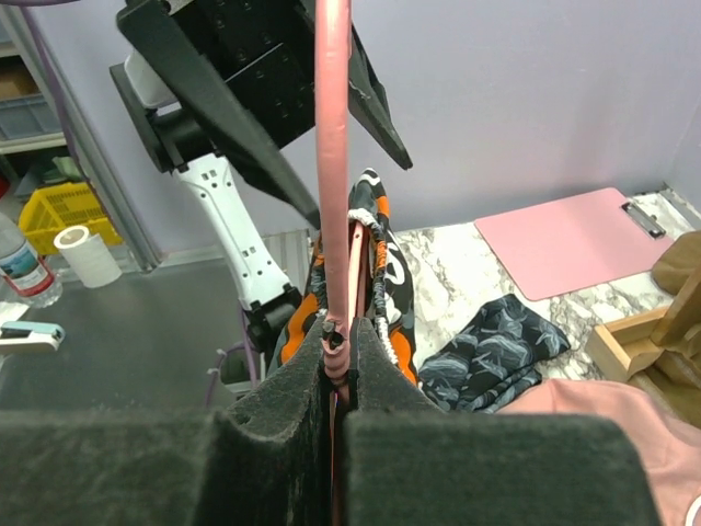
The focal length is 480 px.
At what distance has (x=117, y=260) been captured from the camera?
2.981ft

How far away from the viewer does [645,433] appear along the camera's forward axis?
1.536ft

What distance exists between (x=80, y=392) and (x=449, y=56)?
0.752 m

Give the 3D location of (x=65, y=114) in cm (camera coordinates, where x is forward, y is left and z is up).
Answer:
(67.0, 39.7, 20.7)

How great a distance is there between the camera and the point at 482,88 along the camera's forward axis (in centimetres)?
76.7

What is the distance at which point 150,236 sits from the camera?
0.867m

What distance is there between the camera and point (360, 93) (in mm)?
211

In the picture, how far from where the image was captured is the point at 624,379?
1.963ft

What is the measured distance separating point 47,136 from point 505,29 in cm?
206.1

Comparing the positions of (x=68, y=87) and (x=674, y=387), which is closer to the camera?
(x=674, y=387)

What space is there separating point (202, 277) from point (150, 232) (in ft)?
0.407

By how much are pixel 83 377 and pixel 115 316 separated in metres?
0.119

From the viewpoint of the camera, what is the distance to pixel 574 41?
0.731 meters

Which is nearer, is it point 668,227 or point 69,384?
point 69,384

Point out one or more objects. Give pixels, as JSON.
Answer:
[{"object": "hanger", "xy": [333, 164]}]

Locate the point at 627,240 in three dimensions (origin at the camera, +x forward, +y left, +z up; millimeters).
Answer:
(831, -495, 40)

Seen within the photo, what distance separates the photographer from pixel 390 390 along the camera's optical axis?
8.7cm

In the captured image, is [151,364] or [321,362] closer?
[321,362]
